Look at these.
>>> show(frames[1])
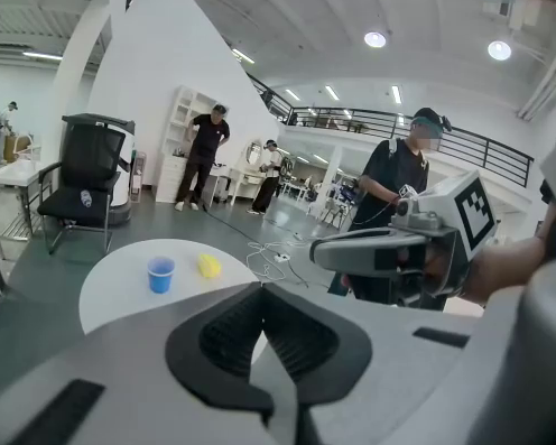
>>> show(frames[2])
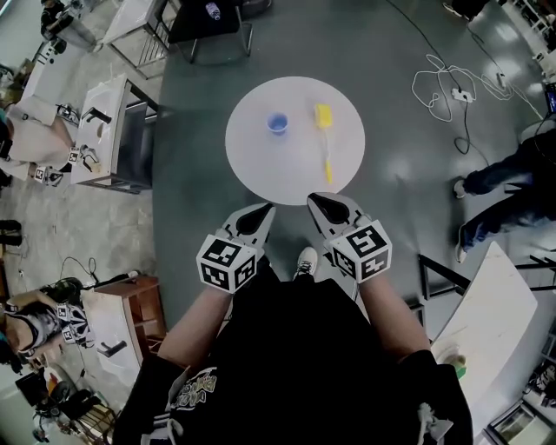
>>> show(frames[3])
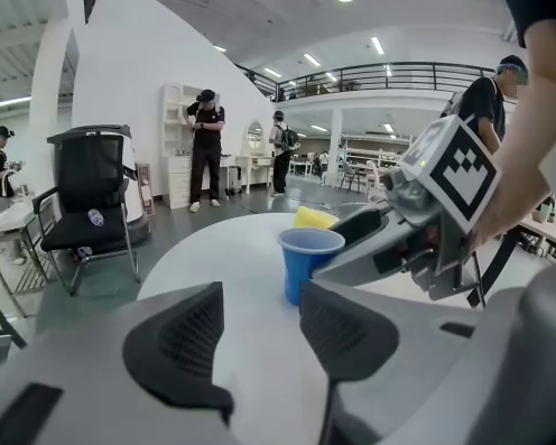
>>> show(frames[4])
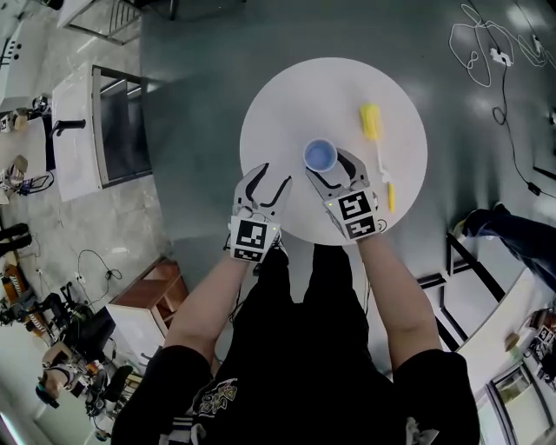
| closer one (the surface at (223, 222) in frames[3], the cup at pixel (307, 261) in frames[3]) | The cup at pixel (307, 261) in frames[3] |
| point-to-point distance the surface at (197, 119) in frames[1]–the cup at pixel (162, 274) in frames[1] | 2.61 m |
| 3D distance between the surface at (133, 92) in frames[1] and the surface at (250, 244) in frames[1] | 2.87 m |
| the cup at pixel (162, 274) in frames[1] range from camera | 0.33 m |
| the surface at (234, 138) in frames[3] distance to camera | 3.05 m |
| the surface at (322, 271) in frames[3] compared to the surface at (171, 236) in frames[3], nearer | The surface at (322, 271) in frames[3] |
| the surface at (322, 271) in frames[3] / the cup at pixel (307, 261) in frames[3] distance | 0.02 m |
